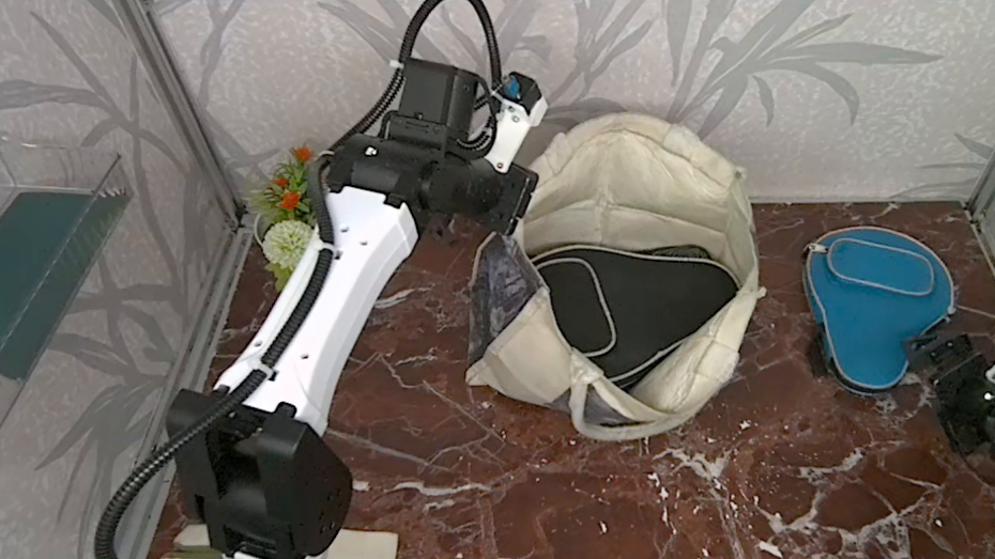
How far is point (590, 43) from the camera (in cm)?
106.4
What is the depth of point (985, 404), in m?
0.82
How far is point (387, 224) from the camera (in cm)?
57.3
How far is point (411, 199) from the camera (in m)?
0.59
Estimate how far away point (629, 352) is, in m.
0.90
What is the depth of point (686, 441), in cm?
97.7
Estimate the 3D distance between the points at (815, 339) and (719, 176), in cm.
32.1
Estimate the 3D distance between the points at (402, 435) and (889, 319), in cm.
66.3
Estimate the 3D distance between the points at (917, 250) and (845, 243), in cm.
10.4
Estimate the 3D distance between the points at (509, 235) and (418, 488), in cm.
36.4
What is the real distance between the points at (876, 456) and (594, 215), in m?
0.47
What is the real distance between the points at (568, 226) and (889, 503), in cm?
51.6
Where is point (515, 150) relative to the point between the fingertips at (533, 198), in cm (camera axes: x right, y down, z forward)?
-1.2, -3.7, -9.9
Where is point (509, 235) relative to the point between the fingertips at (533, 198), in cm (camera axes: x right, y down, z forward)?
-1.7, 4.6, -10.1
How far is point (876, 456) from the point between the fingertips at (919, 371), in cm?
11.7
